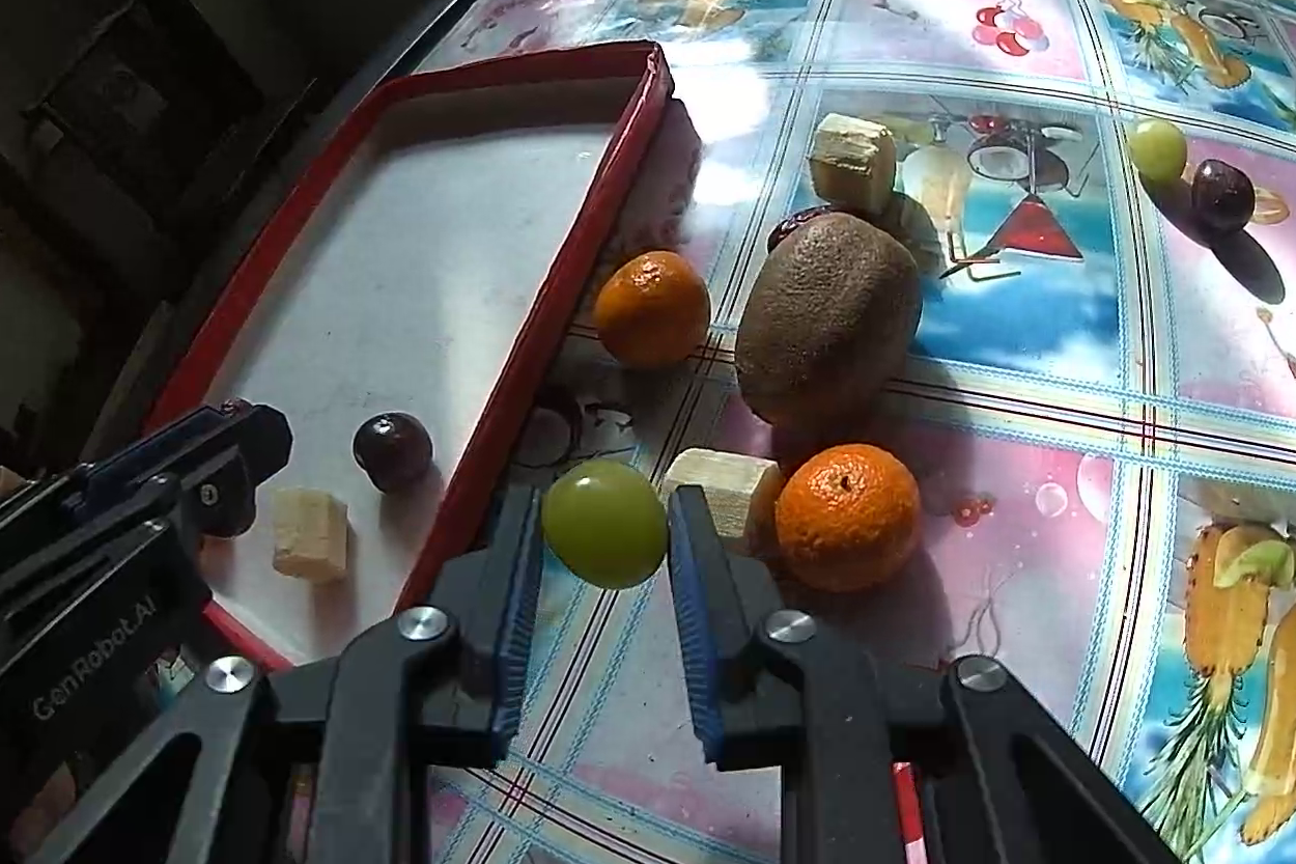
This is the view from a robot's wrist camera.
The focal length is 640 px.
If each had a box made to fit it snugly and you swapped their boxes, which would rattle around loosely, the green grape at column 604, row 517 or the kiwi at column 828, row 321?
Answer:
The green grape
Cutting away the image from the top down, is the green grape at column 604, row 517 gone before the kiwi?
Answer:
No
To make the kiwi bump the green grape at column 604, row 517 by a sideways shove, should the shove go rightward or leftward, as the camera sees it?
Answer:
Leftward
Which way should the wrist camera pan, left or right, to push the red-rimmed white tray at column 420, row 274 out of the image soonest?
Answer:
Right
Would it be wrong to call the green grape at column 604, row 517 the larger one compared with the kiwi?
Answer:
Yes
If a wiper moved leftward across the whole photo, which would it pass later, the green grape at column 604, row 517 or the kiwi?
Answer:
The green grape
